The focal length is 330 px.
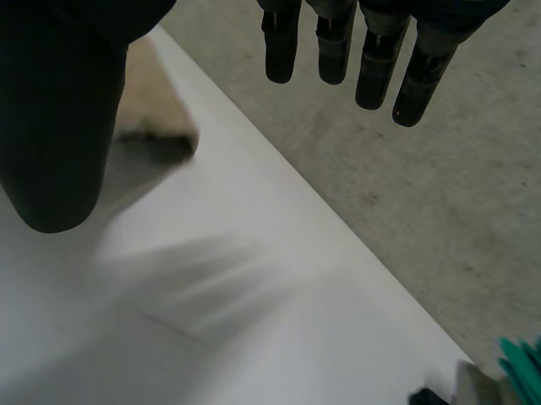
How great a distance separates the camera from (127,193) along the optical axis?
274mm

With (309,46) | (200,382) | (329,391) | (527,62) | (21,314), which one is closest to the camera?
(21,314)

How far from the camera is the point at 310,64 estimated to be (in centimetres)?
68.6

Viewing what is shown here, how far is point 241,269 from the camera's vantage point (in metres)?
0.305

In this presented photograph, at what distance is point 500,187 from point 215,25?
69.1 centimetres

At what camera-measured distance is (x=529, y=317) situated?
0.535 meters

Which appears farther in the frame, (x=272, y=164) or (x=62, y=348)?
(x=272, y=164)

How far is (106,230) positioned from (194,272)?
0.236 ft

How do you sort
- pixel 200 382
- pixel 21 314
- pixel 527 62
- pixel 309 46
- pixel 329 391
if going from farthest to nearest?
pixel 309 46 > pixel 527 62 > pixel 329 391 > pixel 200 382 > pixel 21 314

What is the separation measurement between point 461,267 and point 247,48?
2.058ft

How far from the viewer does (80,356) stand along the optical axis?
0.162m

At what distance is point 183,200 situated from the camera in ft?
1.060

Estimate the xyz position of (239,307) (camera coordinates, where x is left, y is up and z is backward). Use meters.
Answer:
(0.022, -0.086, -0.266)

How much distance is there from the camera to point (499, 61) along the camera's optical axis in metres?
0.538

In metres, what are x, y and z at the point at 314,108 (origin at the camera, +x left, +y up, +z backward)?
(-0.098, 0.189, -0.686)

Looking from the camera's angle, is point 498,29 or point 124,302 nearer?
point 124,302

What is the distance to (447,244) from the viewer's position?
23.06 inches

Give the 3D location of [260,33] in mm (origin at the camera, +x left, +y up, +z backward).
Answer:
(15, 370, -736)

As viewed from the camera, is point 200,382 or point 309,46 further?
point 309,46

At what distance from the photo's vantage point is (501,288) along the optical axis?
1.806ft

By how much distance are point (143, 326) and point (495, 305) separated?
59.1cm

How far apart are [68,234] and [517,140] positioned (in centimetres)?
63.1

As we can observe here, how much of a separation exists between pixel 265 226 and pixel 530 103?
47.4 cm
